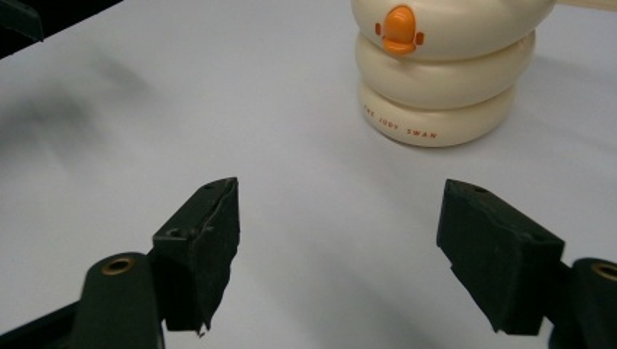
1. What's the camera's distance to the spot at (448, 319)? Reply in plain English.
About 147 mm.
2. Estimate how far from the lens the cup at (444, 69) is. Reply in plain English.
Somewhere near 160 mm.
3. Is the spot at (221, 162) more than 600 mm from where the picture was taken? Yes or no?
No
4. Tell me the distance from the viewpoint to the spot at (157, 215). Reply in plain English.
221 mm, roughly.
5. how far away is the spot at (432, 319) from the camera in this shot
Reply in plain English.
Around 148 mm.
6. Give me the depth of the spot at (508, 157). Reply in plain English.
The spot at (508, 157) sits about 194 mm away.
7. i need the depth for the spot at (511, 197)
Reply in plain English.
178 mm.
8. Looking at this photo, what's the depth of the spot at (607, 138)? Reply in plain English.
Roughly 189 mm from the viewpoint.
